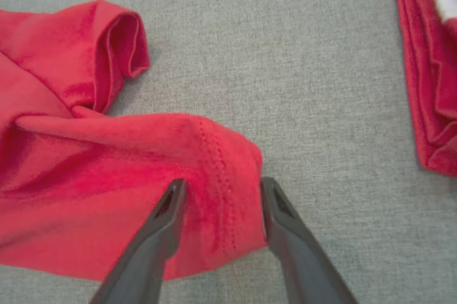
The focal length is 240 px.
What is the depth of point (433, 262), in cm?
10.0
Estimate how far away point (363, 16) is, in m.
0.132
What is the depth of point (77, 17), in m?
0.134
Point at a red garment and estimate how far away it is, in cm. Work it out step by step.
Location: (64, 169)
Opposite edges: (79, 5), (81, 277)
Span in the image = √((81 - 79)² + (277 - 5)²) = 272 px
True span ≈ 14.9 cm
Distance from the camera = focal length · true span / span in the image = 240 · 14.9 / 272 = 13.1 cm
